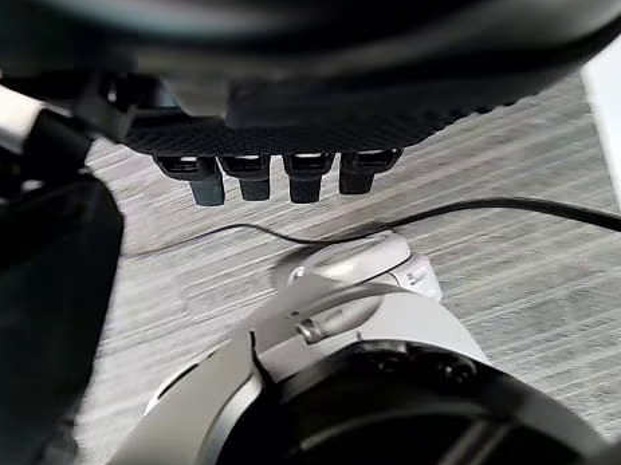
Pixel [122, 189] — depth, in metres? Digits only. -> 0.618
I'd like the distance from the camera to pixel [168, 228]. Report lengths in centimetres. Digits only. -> 62.1
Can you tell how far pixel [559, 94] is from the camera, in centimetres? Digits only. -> 64.8
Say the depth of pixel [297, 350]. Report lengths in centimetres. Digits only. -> 9.3
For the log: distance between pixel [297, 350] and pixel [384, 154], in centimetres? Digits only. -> 5.6
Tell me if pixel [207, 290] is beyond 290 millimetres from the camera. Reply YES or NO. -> YES
